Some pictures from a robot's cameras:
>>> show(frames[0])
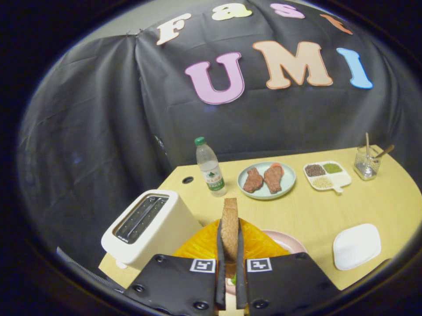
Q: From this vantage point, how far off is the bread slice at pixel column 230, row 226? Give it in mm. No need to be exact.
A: I'd estimate 116 mm.
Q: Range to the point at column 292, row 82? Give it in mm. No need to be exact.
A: 529 mm, roughly.
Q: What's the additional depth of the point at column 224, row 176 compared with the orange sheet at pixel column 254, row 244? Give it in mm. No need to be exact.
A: By about 540 mm.
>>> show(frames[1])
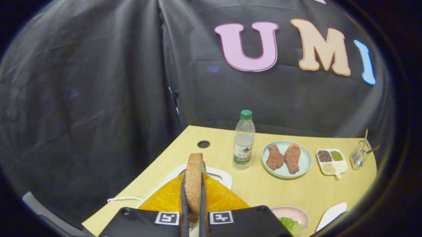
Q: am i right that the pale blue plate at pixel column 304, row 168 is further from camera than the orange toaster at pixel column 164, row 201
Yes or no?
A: yes
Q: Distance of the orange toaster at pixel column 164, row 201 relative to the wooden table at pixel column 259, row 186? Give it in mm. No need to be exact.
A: My estimate is 387 mm.
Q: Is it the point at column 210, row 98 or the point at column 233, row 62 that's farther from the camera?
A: The point at column 210, row 98, it's more distant.
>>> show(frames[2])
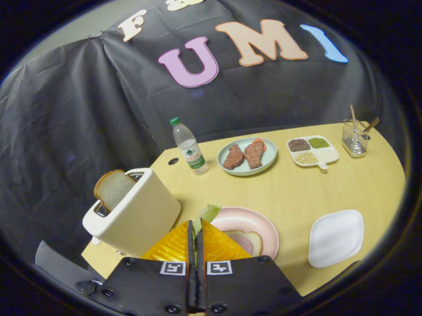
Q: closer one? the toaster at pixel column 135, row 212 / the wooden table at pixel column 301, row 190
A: The nearer one is the toaster.
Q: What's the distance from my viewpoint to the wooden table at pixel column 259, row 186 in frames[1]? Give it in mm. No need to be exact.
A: The depth is 369 mm.
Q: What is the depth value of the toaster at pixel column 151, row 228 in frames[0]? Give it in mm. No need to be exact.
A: Maybe 208 mm.
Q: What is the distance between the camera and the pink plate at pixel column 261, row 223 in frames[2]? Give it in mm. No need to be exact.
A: The pink plate at pixel column 261, row 223 in frames[2] sits about 264 mm away.
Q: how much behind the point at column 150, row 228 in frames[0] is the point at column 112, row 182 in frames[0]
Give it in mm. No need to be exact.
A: Close to 429 mm.
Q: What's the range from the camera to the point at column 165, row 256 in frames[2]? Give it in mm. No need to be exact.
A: 73 mm from the camera.
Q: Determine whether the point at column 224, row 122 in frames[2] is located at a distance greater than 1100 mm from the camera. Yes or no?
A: no
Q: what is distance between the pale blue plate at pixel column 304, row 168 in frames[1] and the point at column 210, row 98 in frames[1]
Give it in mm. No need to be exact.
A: 643 mm
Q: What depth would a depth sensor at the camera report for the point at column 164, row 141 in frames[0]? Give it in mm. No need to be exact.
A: About 885 mm.
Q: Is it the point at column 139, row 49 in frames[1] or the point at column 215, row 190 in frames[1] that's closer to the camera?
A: The closer one is the point at column 215, row 190 in frames[1].
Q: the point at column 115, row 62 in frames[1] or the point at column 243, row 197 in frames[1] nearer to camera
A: That would be the point at column 243, row 197 in frames[1].
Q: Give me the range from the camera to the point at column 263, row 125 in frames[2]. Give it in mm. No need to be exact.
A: Estimated at 730 mm.
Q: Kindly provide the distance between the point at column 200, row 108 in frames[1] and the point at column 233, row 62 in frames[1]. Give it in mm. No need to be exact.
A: Straight line: 370 mm.
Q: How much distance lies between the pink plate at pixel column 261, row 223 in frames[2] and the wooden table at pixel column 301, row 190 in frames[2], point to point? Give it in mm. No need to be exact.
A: roughly 152 mm
